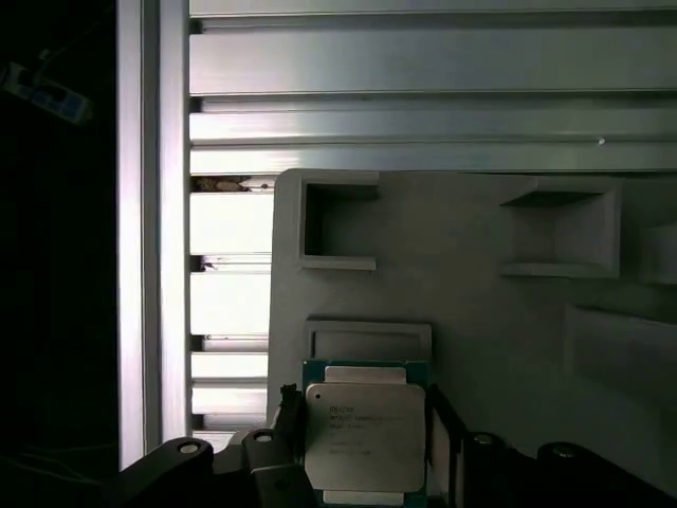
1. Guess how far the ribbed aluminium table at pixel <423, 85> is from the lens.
Maybe 20.6 centimeters.
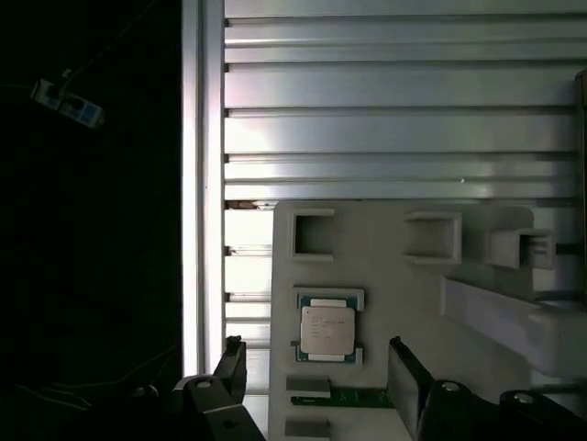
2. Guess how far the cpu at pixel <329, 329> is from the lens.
Maybe 28.9 centimeters.
